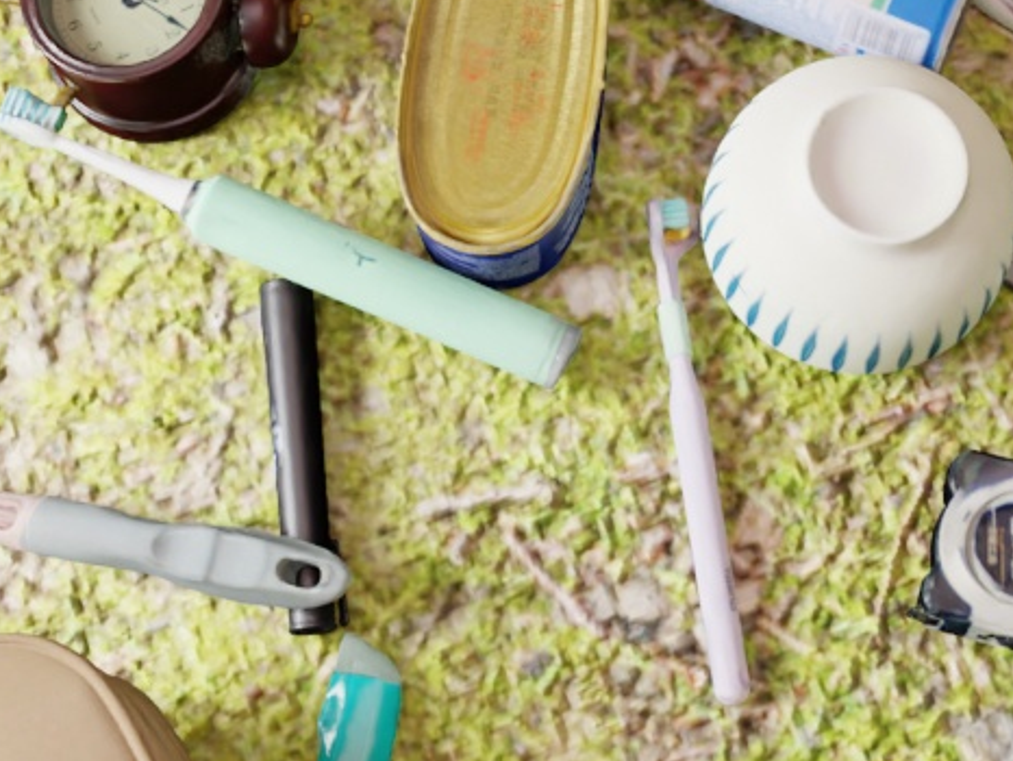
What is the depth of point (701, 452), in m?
0.718
